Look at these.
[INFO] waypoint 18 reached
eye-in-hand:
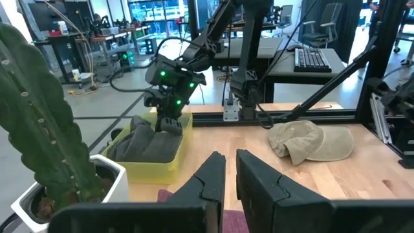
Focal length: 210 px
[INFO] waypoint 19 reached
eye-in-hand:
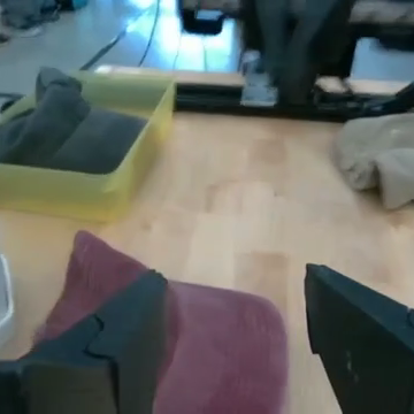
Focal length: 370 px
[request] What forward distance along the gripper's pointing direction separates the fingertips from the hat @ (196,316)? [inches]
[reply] 5.0
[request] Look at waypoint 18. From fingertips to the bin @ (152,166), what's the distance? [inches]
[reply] 15.3
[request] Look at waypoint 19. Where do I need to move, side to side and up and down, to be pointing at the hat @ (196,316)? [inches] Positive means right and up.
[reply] (-0.5, -4.2)
